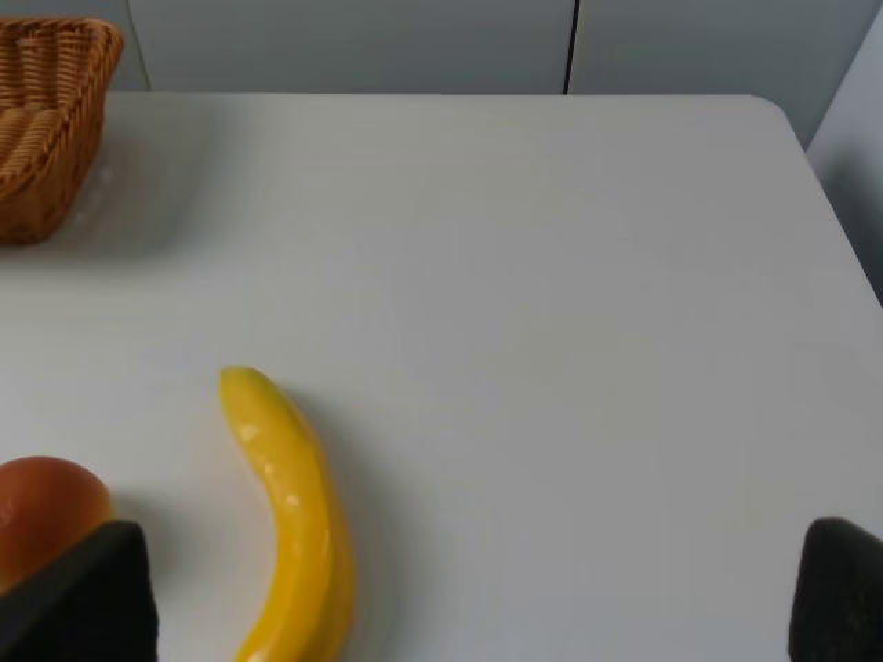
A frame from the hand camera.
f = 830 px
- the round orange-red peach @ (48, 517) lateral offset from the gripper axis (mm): 171 to the left
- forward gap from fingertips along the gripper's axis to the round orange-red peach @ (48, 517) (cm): 20.5
